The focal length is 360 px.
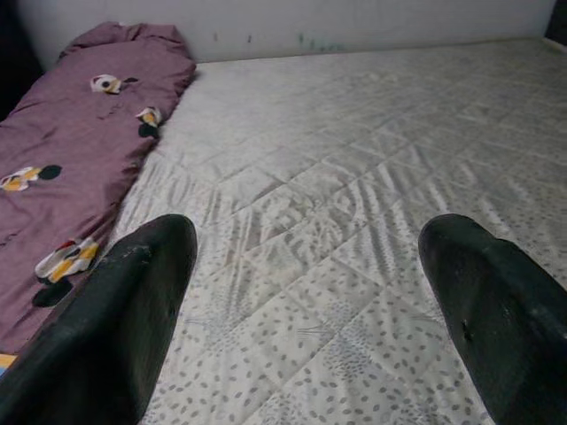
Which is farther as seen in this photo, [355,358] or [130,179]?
[130,179]

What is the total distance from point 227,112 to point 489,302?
926mm

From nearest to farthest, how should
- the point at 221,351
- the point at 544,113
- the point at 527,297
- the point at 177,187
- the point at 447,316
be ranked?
1. the point at 527,297
2. the point at 447,316
3. the point at 221,351
4. the point at 177,187
5. the point at 544,113

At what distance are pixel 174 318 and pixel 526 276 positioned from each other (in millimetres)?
77

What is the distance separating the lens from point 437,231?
9.4cm

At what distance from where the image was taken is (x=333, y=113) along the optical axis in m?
0.88

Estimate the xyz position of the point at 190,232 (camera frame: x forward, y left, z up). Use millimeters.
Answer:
(98, 26, -5)

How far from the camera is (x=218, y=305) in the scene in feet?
1.57

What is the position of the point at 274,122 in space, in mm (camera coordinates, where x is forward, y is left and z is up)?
(872, 31, 226)

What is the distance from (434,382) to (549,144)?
0.60m

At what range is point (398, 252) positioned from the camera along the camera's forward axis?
20.68 inches

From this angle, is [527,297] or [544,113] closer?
[527,297]

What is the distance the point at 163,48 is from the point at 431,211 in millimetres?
976

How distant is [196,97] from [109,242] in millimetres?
570

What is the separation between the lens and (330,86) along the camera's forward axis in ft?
3.34

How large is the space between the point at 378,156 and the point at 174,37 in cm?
85.5

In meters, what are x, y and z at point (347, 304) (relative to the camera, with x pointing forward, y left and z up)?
(0.463, -0.079, -0.115)

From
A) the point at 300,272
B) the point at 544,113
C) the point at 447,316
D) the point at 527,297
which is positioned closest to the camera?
the point at 527,297

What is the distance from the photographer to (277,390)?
388mm

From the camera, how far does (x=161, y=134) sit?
0.87 metres

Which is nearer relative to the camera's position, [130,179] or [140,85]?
[130,179]

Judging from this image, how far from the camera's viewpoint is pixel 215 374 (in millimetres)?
408

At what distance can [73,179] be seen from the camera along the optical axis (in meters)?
0.70
